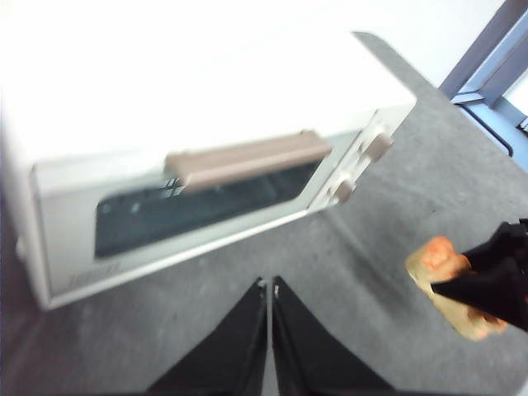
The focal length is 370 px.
* **the handle size along longest axis:** 0.13 meters
* **distance camera to the handle:** 0.27 meters
